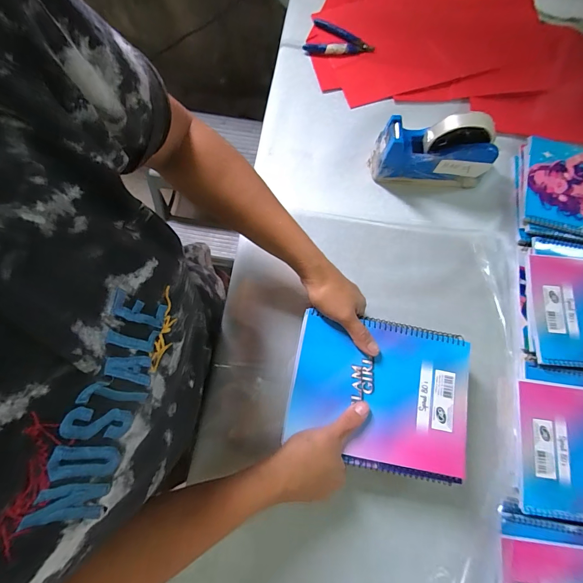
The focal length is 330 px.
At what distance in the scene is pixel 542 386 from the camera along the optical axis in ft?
1.370

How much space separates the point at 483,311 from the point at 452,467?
209 mm

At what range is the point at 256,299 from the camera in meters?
0.461

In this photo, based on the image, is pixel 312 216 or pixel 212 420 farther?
pixel 312 216

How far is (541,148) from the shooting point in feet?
1.603

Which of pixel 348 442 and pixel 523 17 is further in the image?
pixel 523 17

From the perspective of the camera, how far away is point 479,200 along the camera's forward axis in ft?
1.608

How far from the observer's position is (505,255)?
472 mm

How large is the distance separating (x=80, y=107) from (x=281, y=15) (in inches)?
35.75

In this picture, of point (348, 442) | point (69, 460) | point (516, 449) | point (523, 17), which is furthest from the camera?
point (523, 17)

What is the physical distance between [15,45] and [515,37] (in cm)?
72.5

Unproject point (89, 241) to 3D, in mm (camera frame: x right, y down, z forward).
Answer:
(-112, -29, 185)

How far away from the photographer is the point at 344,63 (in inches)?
21.76

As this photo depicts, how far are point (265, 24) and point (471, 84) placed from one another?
0.650m

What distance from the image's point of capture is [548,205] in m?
0.469

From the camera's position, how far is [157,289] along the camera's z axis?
234 mm

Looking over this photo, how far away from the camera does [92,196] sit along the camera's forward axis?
205 millimetres

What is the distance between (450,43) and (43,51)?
2.087ft

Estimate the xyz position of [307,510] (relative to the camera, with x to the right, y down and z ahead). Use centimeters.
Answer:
(2.0, 25.8, 41.3)

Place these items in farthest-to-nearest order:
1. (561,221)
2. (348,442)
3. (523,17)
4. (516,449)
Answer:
(523,17) > (561,221) > (516,449) > (348,442)

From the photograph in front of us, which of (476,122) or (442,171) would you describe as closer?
(476,122)

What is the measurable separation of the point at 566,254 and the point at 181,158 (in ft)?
1.719

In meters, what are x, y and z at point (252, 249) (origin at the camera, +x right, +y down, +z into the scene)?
(-0.054, -0.061, 0.457)
